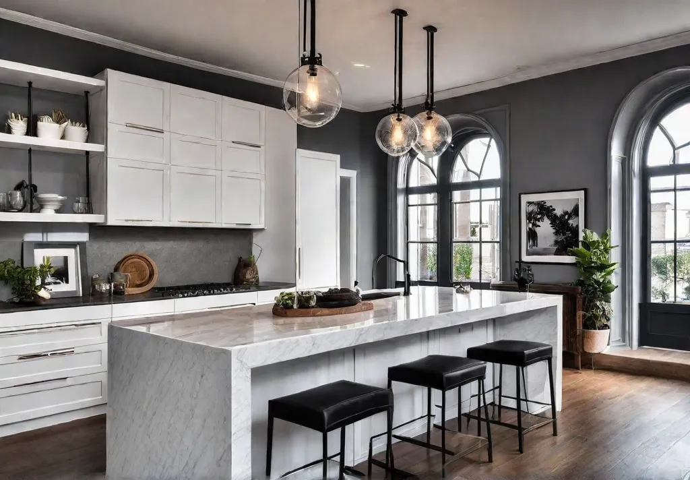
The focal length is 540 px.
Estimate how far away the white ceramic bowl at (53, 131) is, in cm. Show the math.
Endpoints: (36, 129), (63, 132)
Actual size ≈ 21.0 cm
Apparent size = √((63 - 36)² + (132 - 129)²) = 27 px
Distance from the camera = focal length · actual size / apparent size = 540 · 21.0 / 27 = 420.0 cm
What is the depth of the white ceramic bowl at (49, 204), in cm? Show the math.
Endpoints: (35, 197), (66, 197)
Actual size ≈ 24.1 cm
Apparent size = 66 - 35 = 31 px
Distance from the camera = focal length · actual size / apparent size = 540 · 24.1 / 31 = 419.8 cm
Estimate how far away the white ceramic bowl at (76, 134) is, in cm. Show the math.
Endpoints: (64, 132), (87, 135)
Actual size ≈ 19.0 cm
Apparent size = √((87 - 64)² + (135 - 132)²) = 23 px
Distance from the camera = focal length · actual size / apparent size = 540 · 19.0 / 23 = 446.1 cm
